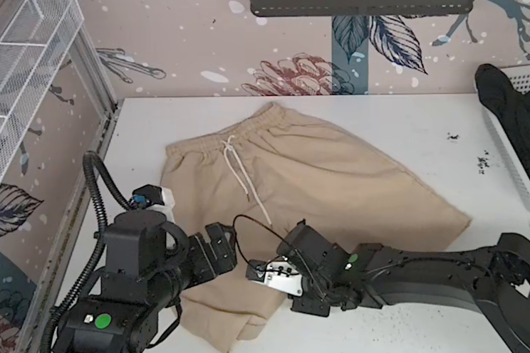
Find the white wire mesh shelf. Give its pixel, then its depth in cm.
(0, 81), 82.7 cm
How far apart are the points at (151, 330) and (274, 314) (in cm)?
36.5
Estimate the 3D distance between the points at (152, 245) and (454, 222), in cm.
61.2
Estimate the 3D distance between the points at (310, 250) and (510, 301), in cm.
29.7
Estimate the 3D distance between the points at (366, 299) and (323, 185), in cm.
40.6
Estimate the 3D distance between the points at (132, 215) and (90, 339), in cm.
14.0
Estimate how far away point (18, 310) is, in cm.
92.4
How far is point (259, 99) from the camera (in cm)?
123.8
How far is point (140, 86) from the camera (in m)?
1.233
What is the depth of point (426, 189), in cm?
106.1
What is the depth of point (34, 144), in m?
0.989
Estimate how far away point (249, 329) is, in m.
0.832
